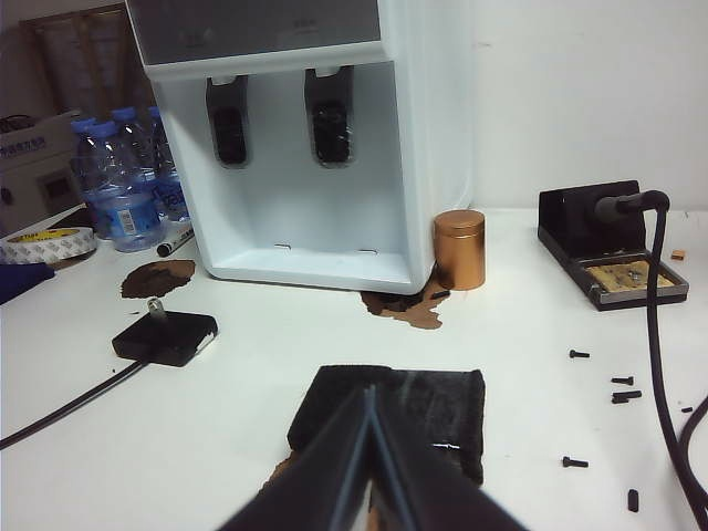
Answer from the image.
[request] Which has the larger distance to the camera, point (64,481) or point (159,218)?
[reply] Point (159,218).
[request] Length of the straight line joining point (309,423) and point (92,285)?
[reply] Roughly 16.1 in in a straight line.
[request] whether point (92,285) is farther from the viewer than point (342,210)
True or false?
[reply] true
